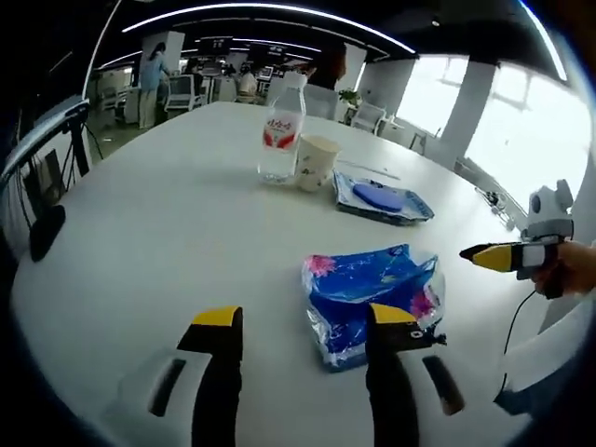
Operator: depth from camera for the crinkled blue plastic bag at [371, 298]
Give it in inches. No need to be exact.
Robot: 6 in
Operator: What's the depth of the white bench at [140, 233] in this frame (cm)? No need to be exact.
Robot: 17 cm
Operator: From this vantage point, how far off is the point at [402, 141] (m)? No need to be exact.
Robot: 3.03 m
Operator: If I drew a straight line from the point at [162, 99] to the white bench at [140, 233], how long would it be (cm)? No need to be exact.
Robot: 367 cm
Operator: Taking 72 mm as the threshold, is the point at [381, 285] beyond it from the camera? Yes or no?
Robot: Yes
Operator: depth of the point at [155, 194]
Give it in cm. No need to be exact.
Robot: 22 cm
